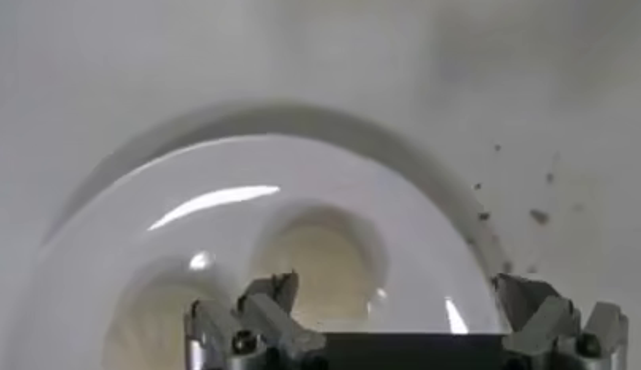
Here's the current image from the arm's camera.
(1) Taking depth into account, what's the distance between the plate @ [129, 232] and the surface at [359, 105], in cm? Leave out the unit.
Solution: 17.1
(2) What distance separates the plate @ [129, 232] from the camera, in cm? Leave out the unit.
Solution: 35.0
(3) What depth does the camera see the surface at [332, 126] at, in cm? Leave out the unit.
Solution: 36.3
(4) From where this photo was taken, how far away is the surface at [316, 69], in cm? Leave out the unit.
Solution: 36.1
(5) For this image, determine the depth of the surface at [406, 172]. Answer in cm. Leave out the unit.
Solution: 36.6
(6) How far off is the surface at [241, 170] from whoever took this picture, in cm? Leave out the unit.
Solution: 34.6
